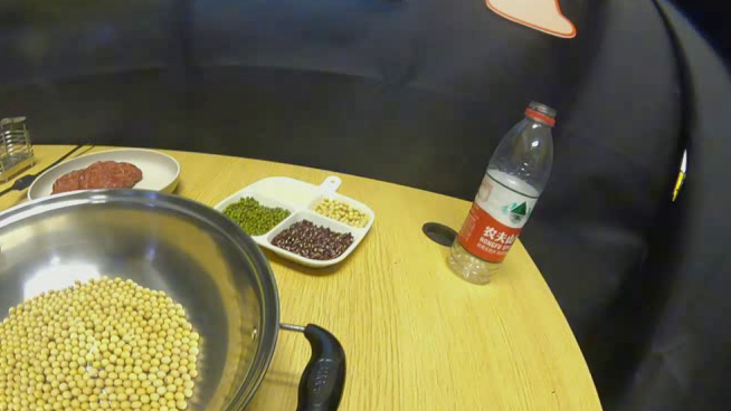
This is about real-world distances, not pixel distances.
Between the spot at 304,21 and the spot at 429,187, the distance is 0.367 m.
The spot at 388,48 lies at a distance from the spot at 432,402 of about 0.524 m.
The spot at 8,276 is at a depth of 0.175 m.
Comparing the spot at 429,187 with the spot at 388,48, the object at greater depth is the spot at 429,187.
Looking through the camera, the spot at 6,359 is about 0.128 m away.
